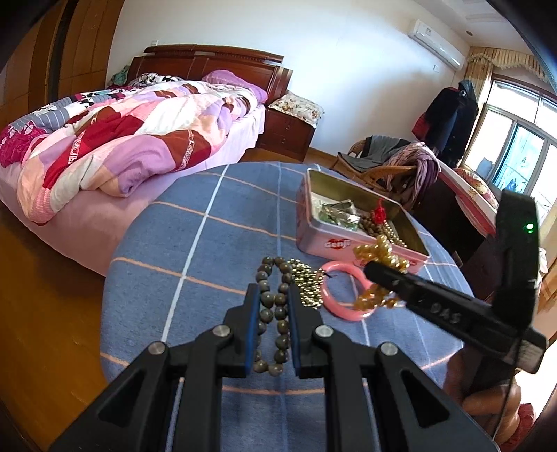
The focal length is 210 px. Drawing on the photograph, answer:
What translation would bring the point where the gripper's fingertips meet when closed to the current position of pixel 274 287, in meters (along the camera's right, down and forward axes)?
(0.003, 0.014, 0.070)

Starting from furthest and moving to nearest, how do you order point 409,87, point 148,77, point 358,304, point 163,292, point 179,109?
point 409,87 > point 148,77 > point 179,109 > point 358,304 > point 163,292

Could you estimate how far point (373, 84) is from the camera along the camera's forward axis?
173.4 cm

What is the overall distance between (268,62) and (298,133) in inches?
35.49

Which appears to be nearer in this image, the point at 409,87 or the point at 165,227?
the point at 165,227

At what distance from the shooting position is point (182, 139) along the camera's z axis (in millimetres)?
529

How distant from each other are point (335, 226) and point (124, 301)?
21.6 centimetres

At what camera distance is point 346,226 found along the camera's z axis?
28.6 cm

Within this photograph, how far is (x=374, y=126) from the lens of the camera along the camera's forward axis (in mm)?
2053

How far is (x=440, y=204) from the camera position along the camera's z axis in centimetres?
122.8

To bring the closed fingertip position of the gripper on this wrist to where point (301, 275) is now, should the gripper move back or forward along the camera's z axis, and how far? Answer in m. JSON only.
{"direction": "forward", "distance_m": 0.080}

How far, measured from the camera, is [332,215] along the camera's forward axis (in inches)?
11.41

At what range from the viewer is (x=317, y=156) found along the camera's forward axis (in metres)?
2.348

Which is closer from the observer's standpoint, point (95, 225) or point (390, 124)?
point (95, 225)

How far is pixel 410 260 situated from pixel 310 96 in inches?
92.19

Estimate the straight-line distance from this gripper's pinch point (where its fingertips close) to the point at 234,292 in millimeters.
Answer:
63

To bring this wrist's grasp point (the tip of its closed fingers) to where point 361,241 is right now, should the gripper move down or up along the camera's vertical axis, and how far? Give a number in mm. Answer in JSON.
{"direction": "up", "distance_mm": 30}

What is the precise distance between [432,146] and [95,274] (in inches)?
109.37

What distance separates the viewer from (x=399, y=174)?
1.067 meters

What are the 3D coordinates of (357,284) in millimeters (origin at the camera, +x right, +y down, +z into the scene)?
(102, 56, 235)

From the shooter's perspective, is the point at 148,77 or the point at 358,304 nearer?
the point at 358,304

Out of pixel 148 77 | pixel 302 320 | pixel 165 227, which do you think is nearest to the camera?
pixel 302 320

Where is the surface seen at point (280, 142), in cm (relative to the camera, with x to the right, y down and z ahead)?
(8.3, -96.5, 201.5)

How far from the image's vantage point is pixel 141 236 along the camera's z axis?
186mm

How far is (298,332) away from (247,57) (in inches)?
98.57

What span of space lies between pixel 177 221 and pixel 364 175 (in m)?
1.179

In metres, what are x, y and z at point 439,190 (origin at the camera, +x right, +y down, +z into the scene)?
(1.293, -0.363, 1.239)
